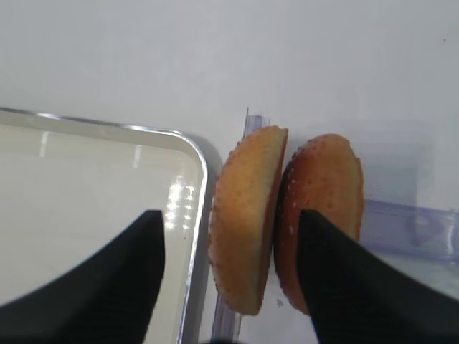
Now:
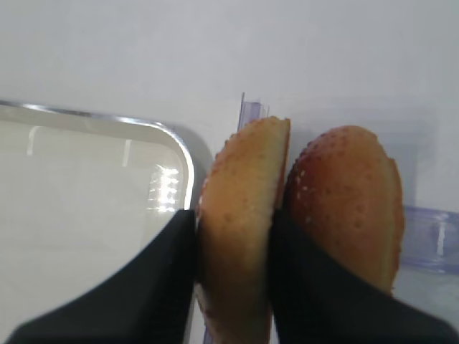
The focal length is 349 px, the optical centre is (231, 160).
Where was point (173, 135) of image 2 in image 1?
[191, 142]
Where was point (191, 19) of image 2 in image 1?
[205, 47]
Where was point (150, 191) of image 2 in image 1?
[169, 190]
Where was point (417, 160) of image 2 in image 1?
[395, 164]
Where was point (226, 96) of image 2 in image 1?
[234, 110]
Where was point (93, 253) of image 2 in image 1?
hidden
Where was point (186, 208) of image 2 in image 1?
[201, 203]
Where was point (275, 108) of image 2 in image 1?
[274, 120]
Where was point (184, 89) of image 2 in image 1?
[199, 104]
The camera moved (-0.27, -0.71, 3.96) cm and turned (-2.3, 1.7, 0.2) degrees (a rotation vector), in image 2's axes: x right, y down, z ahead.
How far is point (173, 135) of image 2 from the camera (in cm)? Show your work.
Match in image 1: (191, 142)
Lens distortion: small
Without the rotation = (191, 142) rotated by (2.3, -1.7, -0.2) degrees = (180, 128)
Parallax in x = 180 − 173 = 7 px, too small to triangulate
Depth by eye ≈ 18.7 cm
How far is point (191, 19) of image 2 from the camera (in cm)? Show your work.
Match in image 1: (205, 47)
Lens distortion: small
Without the rotation = (205, 47) rotated by (2.3, -1.7, -0.2) degrees = (194, 31)
Parallax in y = 31 − 19 = 12 px
Pixels from centre = 31 − 160 = -129 px
Depth = (focal length × move down − pixels from centre × move ahead) ÷ parallax = (349 × (-0.71) − (-129) × 3.96) ÷ 12 = (-247.79 − (-510.84)) ÷ 12 = 263.05 ÷ 12 = 21.9 cm
